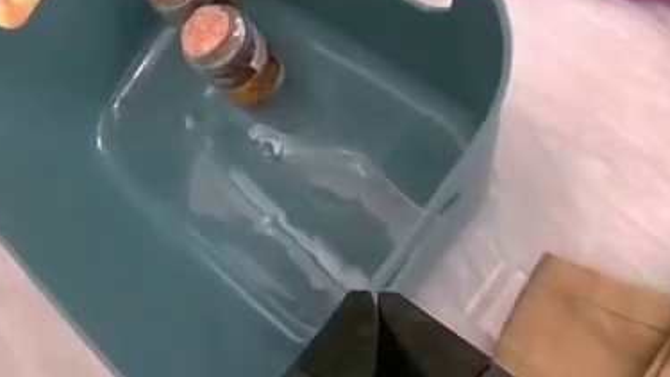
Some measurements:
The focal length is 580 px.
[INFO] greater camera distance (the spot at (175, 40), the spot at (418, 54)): spot at (175, 40)
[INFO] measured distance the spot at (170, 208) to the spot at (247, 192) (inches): 2.0
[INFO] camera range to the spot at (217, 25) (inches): 11.7
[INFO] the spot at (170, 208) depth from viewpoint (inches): 13.6
